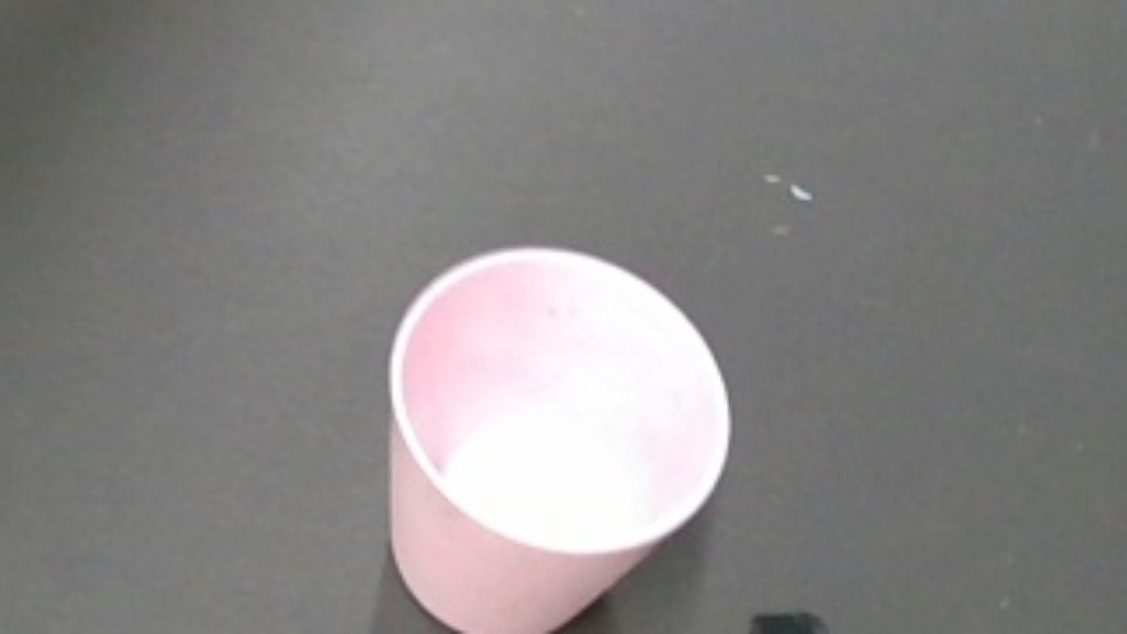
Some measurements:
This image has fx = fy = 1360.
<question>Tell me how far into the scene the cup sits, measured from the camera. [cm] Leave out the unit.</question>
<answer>36.3</answer>
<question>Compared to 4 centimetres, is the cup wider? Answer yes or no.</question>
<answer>yes</answer>
